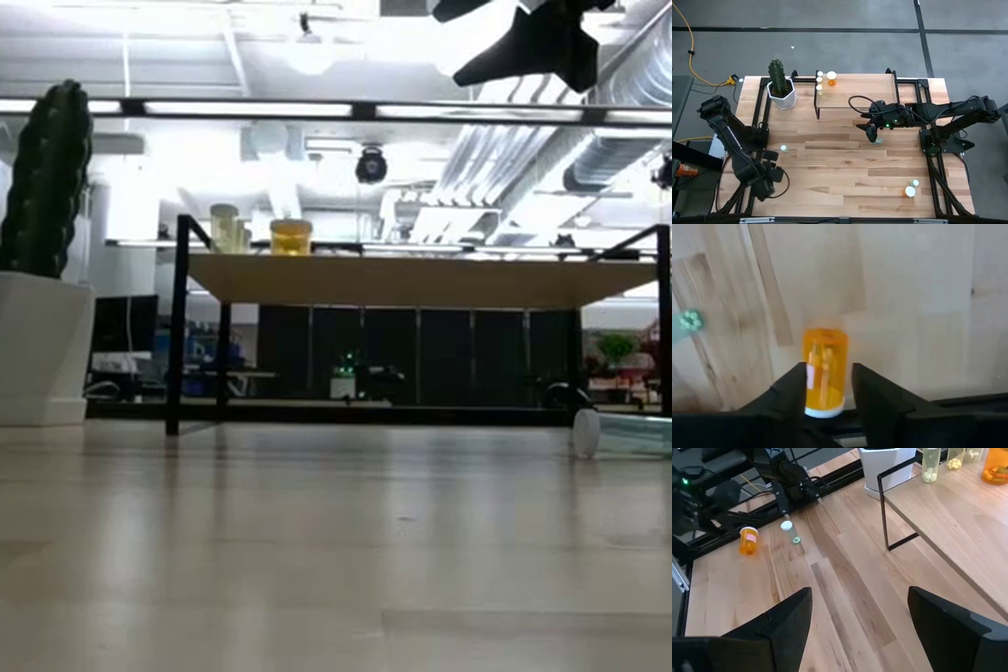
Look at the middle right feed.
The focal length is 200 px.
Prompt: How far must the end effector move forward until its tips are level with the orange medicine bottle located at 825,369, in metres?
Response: Approx. 0.029 metres.

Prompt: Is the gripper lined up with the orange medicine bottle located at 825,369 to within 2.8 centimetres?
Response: Yes.

